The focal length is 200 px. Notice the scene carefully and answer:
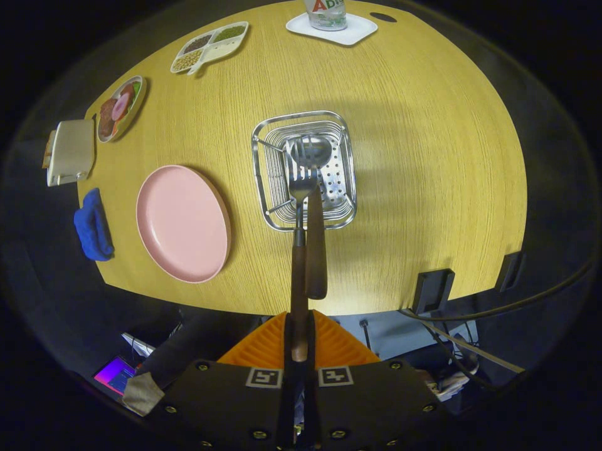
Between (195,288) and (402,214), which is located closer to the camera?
(402,214)

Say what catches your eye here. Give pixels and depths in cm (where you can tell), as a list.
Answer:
- pink plate (183, 223): 29.1 cm
- wire cutlery holder (333, 179)
- fork (299, 250): 14.2 cm
- tabletop (428, 157): 20.3 cm

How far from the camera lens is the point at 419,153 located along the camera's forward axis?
0.205 metres

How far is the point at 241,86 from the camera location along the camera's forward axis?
0.713 feet

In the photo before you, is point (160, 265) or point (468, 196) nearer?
point (468, 196)

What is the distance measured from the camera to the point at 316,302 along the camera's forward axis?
27.9 centimetres

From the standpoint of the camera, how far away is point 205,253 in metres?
0.296

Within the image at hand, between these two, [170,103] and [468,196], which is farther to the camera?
[170,103]

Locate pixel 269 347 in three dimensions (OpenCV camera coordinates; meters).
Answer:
(-0.017, 0.074, 0.088)

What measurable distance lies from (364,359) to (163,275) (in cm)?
41.7

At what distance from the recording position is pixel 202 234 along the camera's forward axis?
28.9 centimetres

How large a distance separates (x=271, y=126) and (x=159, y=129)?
22.6cm

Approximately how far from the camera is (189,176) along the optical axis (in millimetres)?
259

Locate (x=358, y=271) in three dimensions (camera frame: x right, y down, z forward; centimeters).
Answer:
(7.8, 7.1, 25.9)

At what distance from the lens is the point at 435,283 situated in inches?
8.88

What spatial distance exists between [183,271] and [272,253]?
0.180 m

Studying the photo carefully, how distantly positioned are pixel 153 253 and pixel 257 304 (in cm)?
22.2

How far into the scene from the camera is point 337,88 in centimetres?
19.9
